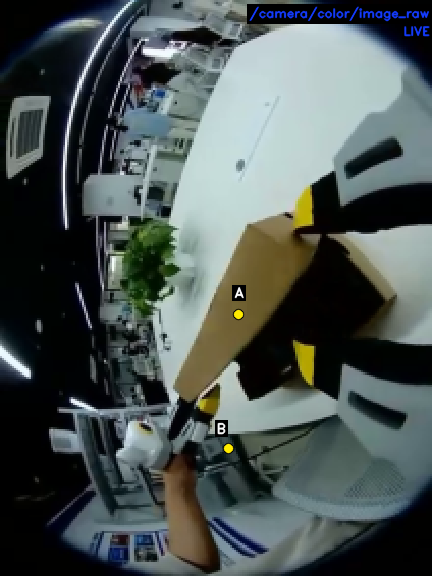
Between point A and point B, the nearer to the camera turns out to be point A.
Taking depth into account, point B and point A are 250.8 centimeters apart.
